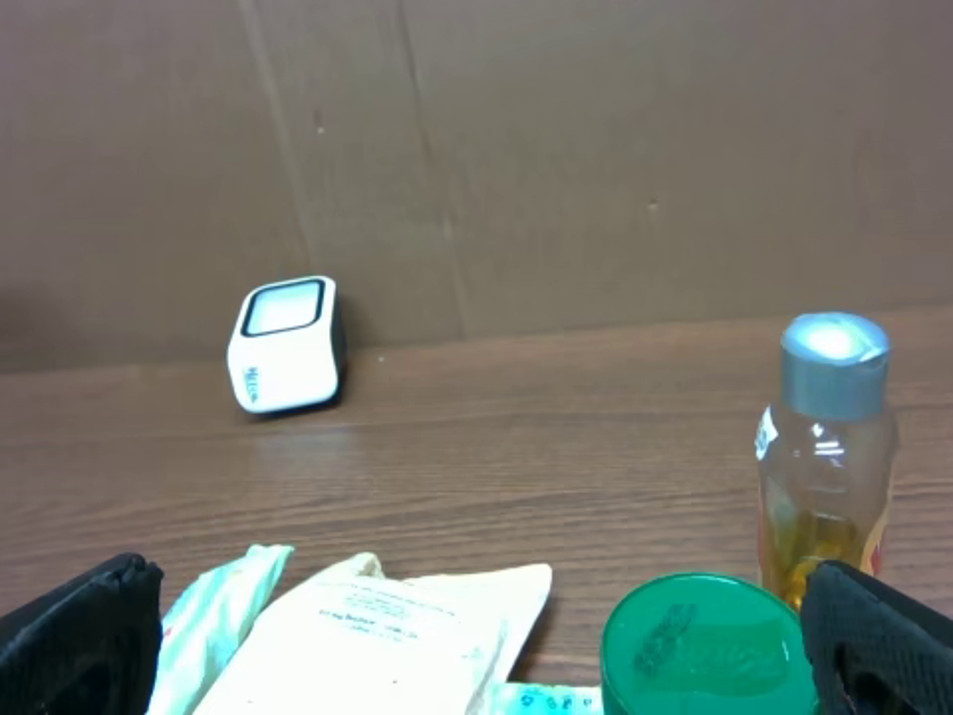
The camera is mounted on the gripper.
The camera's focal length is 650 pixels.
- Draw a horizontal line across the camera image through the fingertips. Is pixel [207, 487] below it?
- no
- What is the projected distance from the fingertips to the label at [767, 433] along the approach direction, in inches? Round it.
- 5 inches
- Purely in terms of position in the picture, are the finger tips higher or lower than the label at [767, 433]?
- lower
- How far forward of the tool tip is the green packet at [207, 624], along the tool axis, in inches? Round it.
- 6 inches
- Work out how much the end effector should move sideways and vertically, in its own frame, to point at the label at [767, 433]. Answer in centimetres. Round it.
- 9 centimetres to the right / 5 centimetres down
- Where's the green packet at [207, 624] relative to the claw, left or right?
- left
